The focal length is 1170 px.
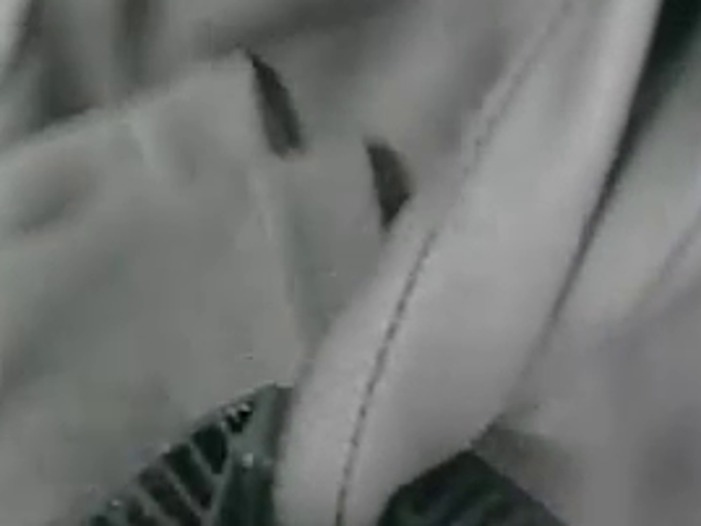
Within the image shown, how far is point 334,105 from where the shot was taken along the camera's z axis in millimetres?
170

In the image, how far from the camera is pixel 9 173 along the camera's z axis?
0.160 m

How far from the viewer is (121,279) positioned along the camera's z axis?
162 mm

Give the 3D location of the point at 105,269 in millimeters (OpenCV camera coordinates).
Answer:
(-33, 1, 162)

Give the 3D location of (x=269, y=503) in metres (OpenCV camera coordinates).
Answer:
(-0.008, 0.025, 0.124)

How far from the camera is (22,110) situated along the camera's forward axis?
0.164 meters

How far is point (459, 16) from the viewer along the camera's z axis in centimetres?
16.9

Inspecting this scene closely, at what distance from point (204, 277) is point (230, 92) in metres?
0.026

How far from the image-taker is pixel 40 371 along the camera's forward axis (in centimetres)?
16.1

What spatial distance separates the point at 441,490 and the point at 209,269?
0.193 feet

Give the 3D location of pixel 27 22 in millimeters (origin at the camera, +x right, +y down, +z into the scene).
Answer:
(-44, -33, 162)

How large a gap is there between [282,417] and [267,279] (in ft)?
0.125

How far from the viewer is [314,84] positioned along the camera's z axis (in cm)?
17.0

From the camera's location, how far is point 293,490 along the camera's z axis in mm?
123

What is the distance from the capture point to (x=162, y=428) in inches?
6.44
